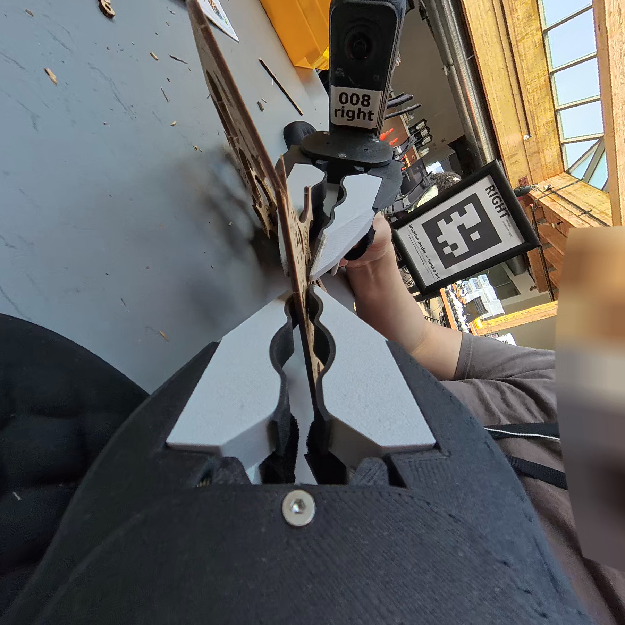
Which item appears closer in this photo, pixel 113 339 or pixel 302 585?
pixel 302 585

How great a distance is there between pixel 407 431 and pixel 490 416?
32.1 centimetres

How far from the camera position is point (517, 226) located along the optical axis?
2.401 ft

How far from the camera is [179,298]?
0.459 ft

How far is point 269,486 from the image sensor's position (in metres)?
0.053

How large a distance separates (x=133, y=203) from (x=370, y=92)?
0.183 metres

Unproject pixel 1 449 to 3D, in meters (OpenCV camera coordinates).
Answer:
(-0.073, 0.032, 0.064)

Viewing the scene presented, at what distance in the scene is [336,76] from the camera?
0.661ft

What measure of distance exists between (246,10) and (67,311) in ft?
1.634

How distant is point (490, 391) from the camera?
1.131ft

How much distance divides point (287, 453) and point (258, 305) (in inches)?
3.74

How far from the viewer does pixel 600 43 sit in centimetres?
295.7

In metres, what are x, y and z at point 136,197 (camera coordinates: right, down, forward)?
(-0.088, -0.057, 0.139)

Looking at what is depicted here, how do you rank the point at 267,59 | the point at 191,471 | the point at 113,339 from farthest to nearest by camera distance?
1. the point at 267,59
2. the point at 113,339
3. the point at 191,471

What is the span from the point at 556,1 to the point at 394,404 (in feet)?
25.128

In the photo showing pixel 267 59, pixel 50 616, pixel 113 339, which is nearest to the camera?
pixel 50 616

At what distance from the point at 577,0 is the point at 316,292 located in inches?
286.44

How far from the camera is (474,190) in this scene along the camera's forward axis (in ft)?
2.482

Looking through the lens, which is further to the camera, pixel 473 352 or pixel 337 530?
pixel 473 352

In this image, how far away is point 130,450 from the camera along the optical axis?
62mm

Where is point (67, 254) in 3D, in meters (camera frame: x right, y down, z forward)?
(-0.093, -0.022, 0.105)

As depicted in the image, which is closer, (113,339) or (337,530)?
(337,530)

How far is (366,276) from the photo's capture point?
0.357 m
